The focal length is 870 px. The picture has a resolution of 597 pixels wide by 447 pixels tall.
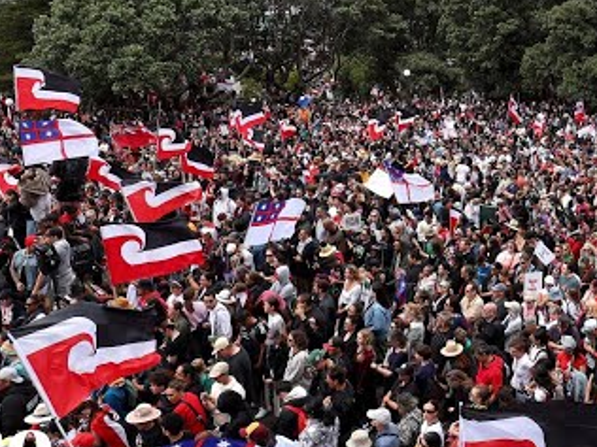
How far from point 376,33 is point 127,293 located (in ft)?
80.4

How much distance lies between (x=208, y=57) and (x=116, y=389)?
2097 centimetres

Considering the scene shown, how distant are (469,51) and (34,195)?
818 inches

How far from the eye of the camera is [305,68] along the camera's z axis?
36.4 m

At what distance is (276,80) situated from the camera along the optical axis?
117 feet

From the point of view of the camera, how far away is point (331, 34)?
33.5 m

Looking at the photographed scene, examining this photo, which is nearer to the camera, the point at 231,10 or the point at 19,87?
the point at 19,87

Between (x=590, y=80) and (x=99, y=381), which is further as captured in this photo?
(x=590, y=80)

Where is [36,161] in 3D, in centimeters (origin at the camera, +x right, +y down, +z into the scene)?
(-376, -90, 1303)

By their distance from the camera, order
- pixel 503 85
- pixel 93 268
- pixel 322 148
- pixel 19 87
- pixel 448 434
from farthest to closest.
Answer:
pixel 503 85, pixel 322 148, pixel 19 87, pixel 93 268, pixel 448 434

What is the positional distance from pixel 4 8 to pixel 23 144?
68.1 ft

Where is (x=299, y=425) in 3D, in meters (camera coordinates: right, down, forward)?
(0.01, 1.53, 6.58)

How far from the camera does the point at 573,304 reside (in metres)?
9.32

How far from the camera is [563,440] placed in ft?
14.8

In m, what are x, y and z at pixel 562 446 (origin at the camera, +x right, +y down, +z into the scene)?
(1.40, 1.19, 4.51)

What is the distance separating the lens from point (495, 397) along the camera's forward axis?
673 centimetres

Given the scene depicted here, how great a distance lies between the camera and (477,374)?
754 centimetres

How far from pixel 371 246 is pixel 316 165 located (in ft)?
21.6

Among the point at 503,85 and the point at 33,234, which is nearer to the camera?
the point at 33,234

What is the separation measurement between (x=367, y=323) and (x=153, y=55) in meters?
17.1

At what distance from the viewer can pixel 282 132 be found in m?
23.8

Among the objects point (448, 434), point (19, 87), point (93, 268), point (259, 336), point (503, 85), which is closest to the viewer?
point (448, 434)

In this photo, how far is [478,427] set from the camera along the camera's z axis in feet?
14.8
